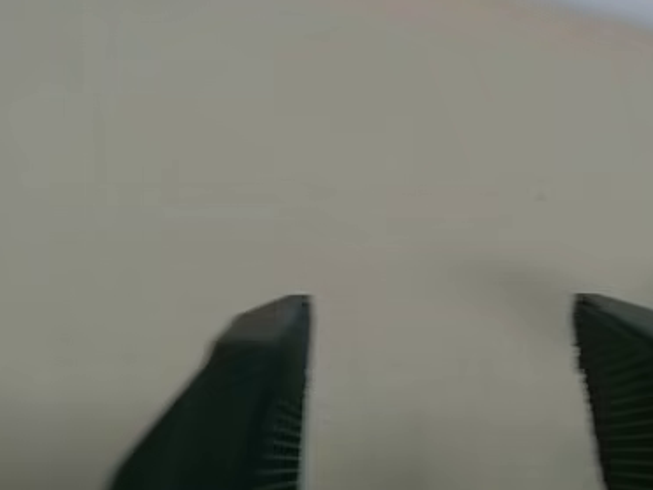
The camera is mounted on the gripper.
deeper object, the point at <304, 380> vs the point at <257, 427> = the point at <304, 380>
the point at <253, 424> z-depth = 7 centimetres
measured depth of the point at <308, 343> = 10 centimetres
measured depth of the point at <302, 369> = 9 centimetres
